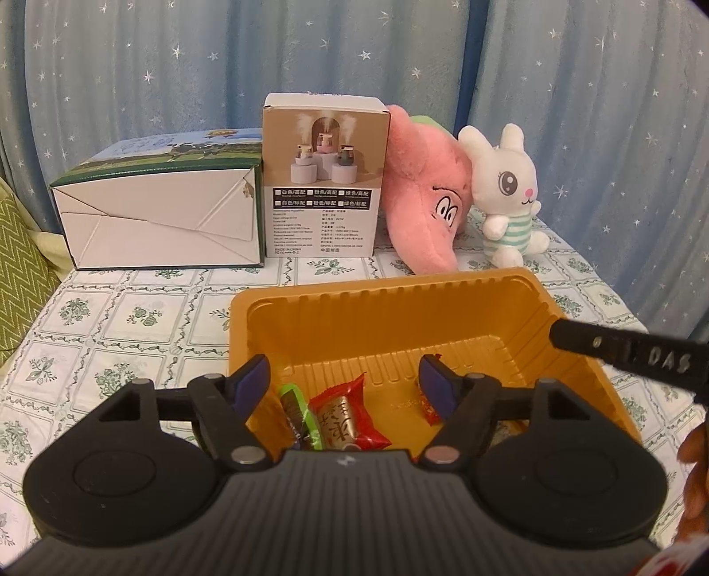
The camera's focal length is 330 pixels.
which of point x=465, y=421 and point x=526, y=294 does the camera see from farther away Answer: Point x=526, y=294, it's more distant.
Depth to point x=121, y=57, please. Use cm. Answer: Maybe 49.6 centimetres.
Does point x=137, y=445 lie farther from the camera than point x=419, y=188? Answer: Nope
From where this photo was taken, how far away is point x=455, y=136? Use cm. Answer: It's 53.3 centimetres away.
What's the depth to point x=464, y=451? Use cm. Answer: I'd say 6.0 centimetres.
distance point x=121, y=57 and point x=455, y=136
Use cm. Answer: Estimated: 75.9 centimetres.
